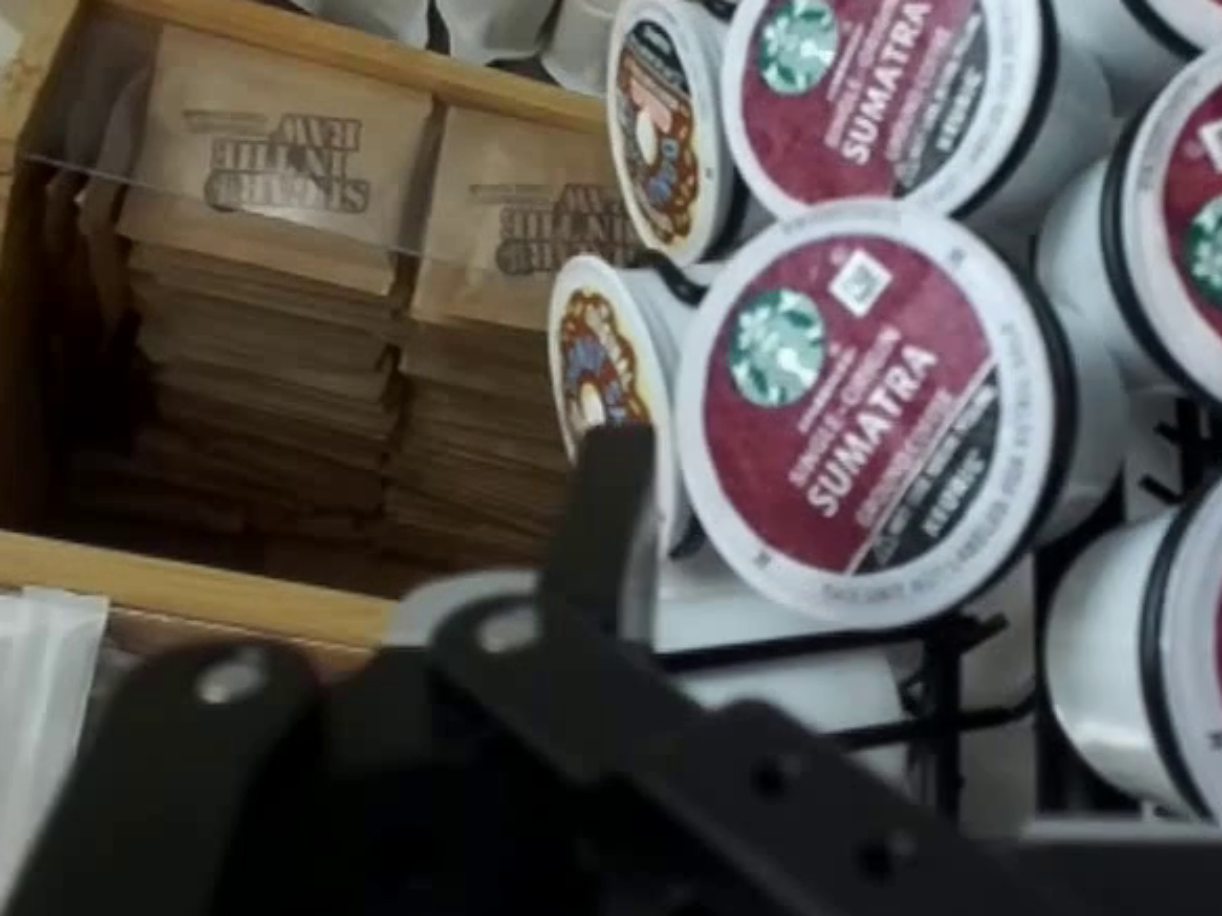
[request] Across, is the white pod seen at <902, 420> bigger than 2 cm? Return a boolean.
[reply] true
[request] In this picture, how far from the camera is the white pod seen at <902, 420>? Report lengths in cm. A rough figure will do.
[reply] 18 cm
